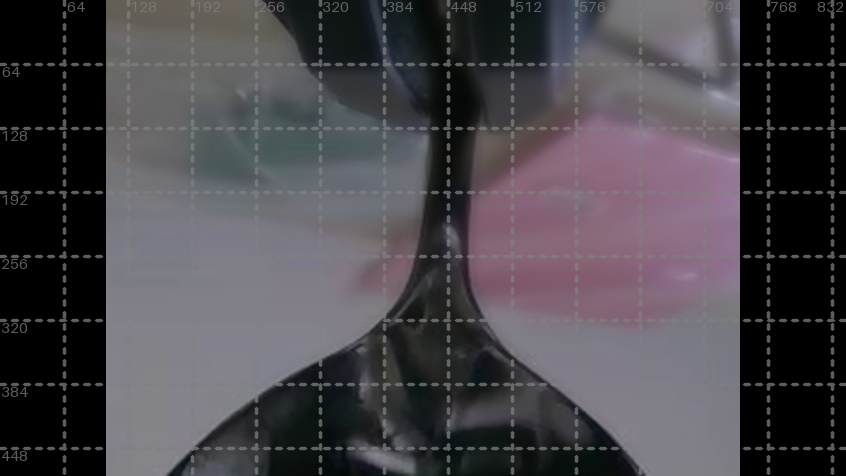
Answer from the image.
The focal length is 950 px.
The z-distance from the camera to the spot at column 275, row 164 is 54.9 cm.
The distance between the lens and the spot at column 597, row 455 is 10.0 cm.
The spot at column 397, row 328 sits 10.1 cm from the camera.
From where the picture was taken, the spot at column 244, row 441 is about 10.2 cm away.
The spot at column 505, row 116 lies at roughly 9.1 cm from the camera.
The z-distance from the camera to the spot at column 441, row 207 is 9.8 cm.
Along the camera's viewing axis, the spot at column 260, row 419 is 10.2 cm out.
